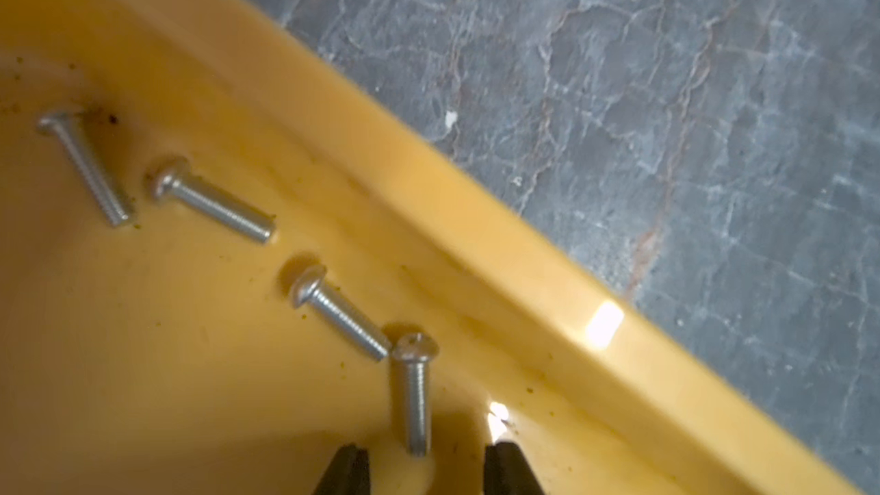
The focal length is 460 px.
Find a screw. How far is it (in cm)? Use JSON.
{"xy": [310, 290], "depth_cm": 9.5}
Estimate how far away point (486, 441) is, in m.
0.102
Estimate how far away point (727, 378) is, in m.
0.113
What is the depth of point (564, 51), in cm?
10.9
